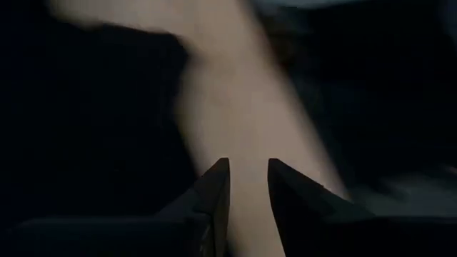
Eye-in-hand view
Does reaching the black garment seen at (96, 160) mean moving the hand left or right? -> left
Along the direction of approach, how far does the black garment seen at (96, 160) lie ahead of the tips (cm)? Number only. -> 10.5
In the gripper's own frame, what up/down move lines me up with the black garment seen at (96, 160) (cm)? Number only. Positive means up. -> -4.9
